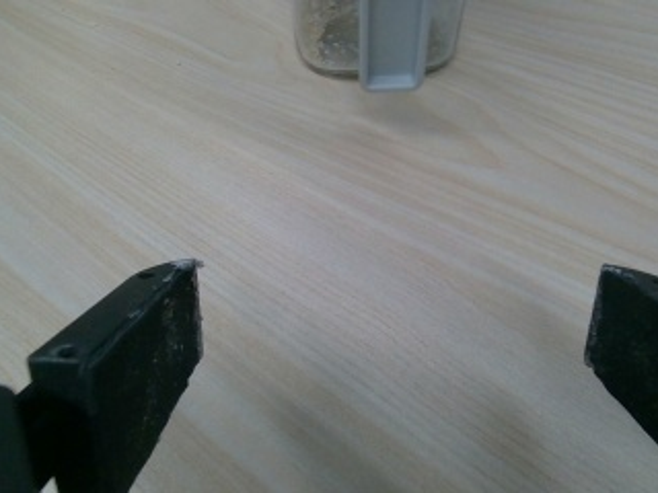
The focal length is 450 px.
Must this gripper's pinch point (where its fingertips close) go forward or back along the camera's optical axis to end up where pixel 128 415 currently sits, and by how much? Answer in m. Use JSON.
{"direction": "back", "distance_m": 0.044}

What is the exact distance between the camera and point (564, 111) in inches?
7.02

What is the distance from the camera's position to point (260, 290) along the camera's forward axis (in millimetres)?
138

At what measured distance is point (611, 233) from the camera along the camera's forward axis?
0.144m

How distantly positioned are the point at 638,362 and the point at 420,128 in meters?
0.123

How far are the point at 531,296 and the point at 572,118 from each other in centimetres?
8.9

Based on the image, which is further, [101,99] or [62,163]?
[101,99]

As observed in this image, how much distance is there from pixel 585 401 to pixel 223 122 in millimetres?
159

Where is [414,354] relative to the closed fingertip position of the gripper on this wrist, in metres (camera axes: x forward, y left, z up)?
(0.012, -0.010, -0.024)

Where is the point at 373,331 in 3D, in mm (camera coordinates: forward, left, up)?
(129, -13, -25)

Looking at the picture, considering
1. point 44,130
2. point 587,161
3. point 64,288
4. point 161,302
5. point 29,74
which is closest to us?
point 161,302

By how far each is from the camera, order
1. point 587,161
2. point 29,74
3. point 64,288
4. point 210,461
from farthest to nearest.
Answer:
point 29,74, point 587,161, point 64,288, point 210,461

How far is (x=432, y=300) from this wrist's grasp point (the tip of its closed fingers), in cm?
2.9

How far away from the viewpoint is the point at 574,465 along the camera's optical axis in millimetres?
106

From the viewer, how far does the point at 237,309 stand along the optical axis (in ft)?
0.443

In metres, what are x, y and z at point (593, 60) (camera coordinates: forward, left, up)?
(0.197, -0.120, 0.085)

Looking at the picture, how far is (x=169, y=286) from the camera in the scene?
0.080 metres

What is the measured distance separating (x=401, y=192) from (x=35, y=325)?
0.122 metres

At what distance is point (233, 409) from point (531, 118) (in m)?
0.155

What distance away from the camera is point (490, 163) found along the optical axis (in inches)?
6.45

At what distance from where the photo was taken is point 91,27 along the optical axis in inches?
8.89

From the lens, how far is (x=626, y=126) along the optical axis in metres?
0.172

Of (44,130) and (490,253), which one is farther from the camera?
(44,130)

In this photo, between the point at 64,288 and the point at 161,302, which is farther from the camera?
the point at 64,288

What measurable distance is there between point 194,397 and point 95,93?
146 millimetres

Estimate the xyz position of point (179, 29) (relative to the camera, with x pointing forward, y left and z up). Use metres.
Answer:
(0.223, 0.073, 0.107)

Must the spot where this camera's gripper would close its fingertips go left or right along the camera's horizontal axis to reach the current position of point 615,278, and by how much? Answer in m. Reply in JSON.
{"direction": "right", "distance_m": 0.039}
